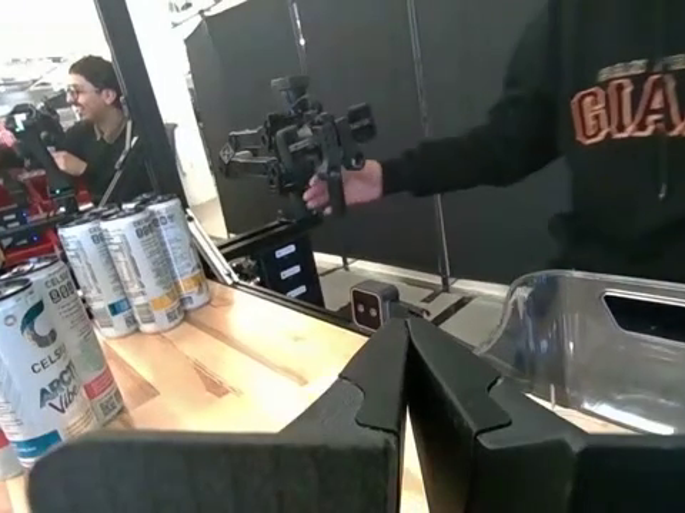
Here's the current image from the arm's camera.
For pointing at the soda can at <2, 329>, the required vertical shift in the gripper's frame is down.
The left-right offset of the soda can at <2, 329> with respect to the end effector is 26.3 cm left.
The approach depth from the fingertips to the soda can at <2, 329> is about 18.2 cm.
